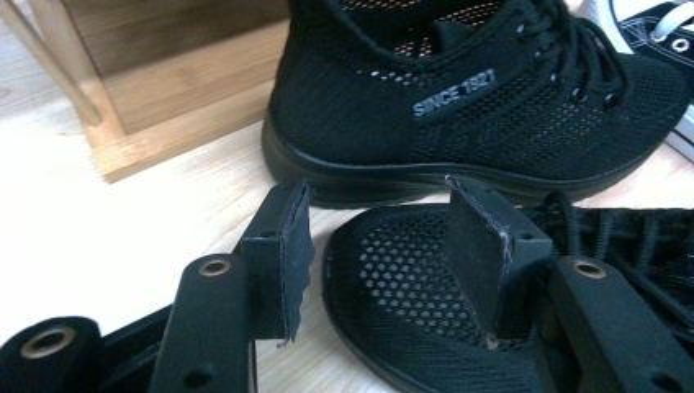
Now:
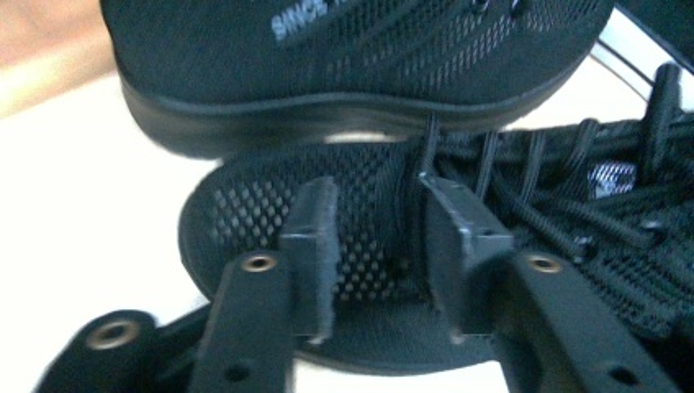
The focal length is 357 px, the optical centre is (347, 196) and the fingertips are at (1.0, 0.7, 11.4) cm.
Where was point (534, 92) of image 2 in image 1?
[614, 172]
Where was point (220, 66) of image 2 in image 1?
[362, 135]
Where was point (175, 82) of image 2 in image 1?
[323, 144]
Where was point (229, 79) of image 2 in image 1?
[367, 145]
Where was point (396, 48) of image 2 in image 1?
[507, 130]
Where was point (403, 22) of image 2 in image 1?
[516, 109]
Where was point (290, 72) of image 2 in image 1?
[418, 144]
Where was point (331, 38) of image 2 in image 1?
[457, 120]
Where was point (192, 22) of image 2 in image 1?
[351, 101]
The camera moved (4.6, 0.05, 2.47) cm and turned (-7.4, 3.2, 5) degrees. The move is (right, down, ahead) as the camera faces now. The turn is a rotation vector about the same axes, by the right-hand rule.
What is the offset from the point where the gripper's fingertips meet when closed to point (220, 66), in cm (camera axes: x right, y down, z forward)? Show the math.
Match in image 1: (362, 135)
Lens distortion: small
With the camera's turn undone = (362, 135) rotated by (7.4, -3.2, -5) degrees = (335, 86)
Parallax in x = 335 − 220 = 115 px
Pixels from centre = 335 − 347 = -12 px
Depth = (focal length × move right − pixels from centre × move ahead) ÷ parallax = (357 × 4.6 − (-12) × 2.47) ÷ 115 = (1642.2 − (-29.64)) ÷ 115 = 1671.84 ÷ 115 = 14.5 cm
Right of the camera = (x − centre x) × depth ÷ focal length = (220 − 347) × 14.5 ÷ 357 = -5.2 cm
Down from the camera = (y − centre y) × depth ÷ focal length = (66 − 196) × 14.5 ÷ 357 = -5.3 cm
From the fingertips = (right, down, depth) − fingertips = (-5.2, -5.3, 14.5) − (1.0, 0.7, 11.4) = (-6.2, -6.0, 3.1) cm
Would the fingertips close on that exact spot? no
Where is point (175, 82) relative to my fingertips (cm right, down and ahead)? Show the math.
Match in image 1: (323, 144)
Lens distortion: small
With the camera's turn undone = (323, 144) rotated by (7.4, -3.2, -5) degrees = (295, 99)
Parallax in x = 295 − 175 = 120 px
Pixels from centre = 295 − 347 = -52 px
Depth = (focal length × move right − pixels from centre × move ahead) ÷ parallax = (357 × 4.6 − (-52) × 2.47) ÷ 120 = (1642.2 − (-128.44)) ÷ 120 = 1770.64 ÷ 120 = 14.8 cm
Right of the camera = (x − centre x) × depth ÷ focal length = (175 − 347) × 14.8 ÷ 357 = -7.1 cm
Down from the camera = (y − centre y) × depth ÷ focal length = (82 − 196) × 14.8 ÷ 357 = -4.7 cm
From the fingertips = (right, down, depth) − fingertips = (-7.1, -4.7, 14.8) − (1.0, 0.7, 11.4) = (-8.1, -5.4, 3.4) cm
Would the fingertips close on that exact spot? no
